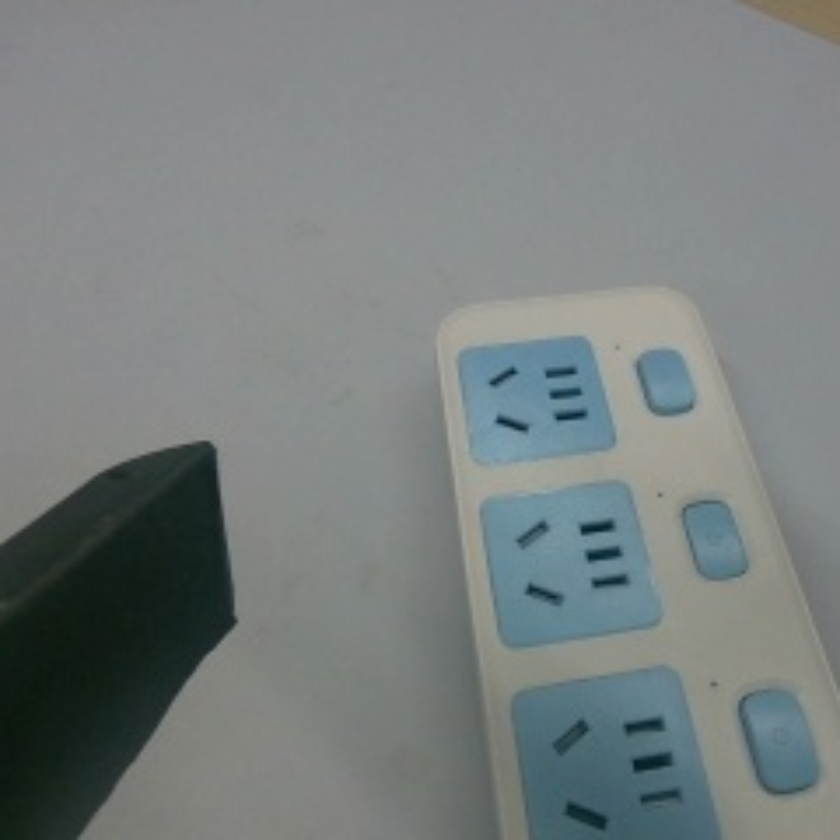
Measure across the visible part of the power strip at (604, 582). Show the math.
True size ≈ 7.0 cm
Opposite edges: (469, 600), (788, 558)
Size in pixels = √((788 − 469)² + (600 − 558)²) = 322 px
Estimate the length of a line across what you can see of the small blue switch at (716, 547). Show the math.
True size ≈ 1.8 cm
Opposite edges: (701, 502), (727, 578)
Size in pixels = √((727 − 701)² + (578 − 502)²) = 80 px
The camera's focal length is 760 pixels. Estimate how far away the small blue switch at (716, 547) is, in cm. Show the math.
Distance from the camera = focal length × true size ÷ size in pixels = 760 × 1.8 ÷ 80 = 17.1 cm
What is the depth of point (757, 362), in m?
0.23
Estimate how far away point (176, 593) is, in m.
0.08
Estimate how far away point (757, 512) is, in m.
0.17
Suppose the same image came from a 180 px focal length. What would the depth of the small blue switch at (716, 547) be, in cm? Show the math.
Distance from the camera = focal length × true size ÷ size in pixels = 180 × 1.8 ÷ 80 = 4.0 cm
